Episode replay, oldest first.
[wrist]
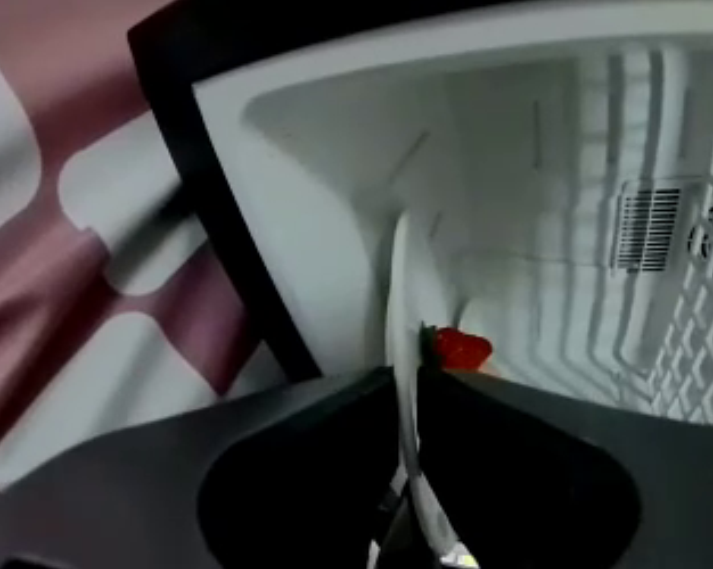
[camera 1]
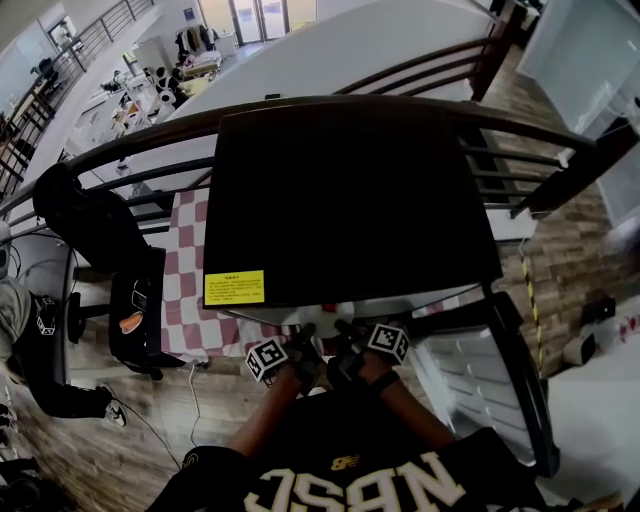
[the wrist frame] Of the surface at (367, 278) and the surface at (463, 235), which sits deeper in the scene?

the surface at (463, 235)

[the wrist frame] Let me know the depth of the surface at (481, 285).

roughly 13.1 inches

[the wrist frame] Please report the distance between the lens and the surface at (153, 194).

roughly 4.1 inches

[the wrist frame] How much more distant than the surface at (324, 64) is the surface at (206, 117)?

roughly 0.8 inches

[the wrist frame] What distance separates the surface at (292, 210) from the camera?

roughly 4.1 inches

